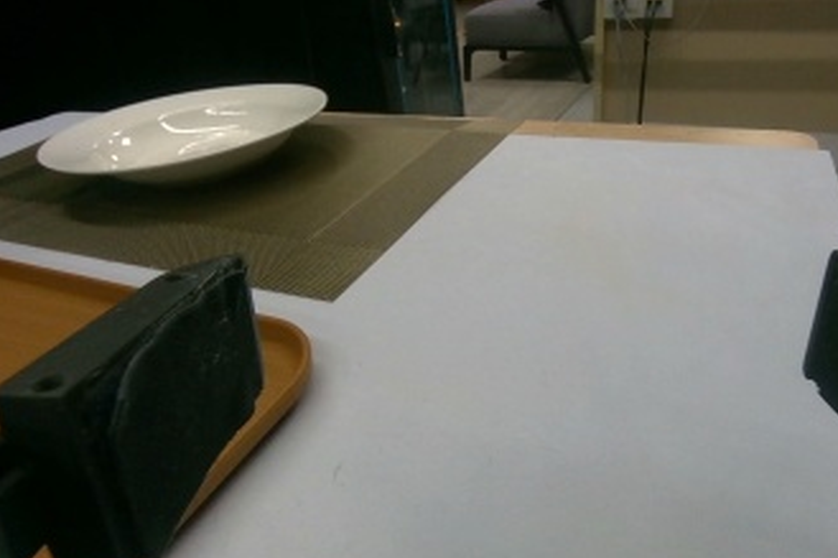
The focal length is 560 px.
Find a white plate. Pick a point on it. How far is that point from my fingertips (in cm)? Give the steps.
Where the fingertips would meet: at (537, 315), depth ≈ 11.2 cm
White plate: at (174, 138), depth ≈ 48.5 cm
Forward = object depth - fingertip depth = 48.5 - 11.2 = 37.3 cm
Right of the fingertips ≈ -29.0 cm
Down from the fingertips ≈ -13.3 cm
Total distance = √(forward² + right² + down²) = √(37.3² + (-29.0)² + (-13.3)²) = 49.1 cm
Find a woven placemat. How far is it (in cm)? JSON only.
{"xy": [312, 212], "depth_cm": 36.3}
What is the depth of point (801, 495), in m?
0.162
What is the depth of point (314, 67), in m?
1.462
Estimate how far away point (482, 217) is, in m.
0.337
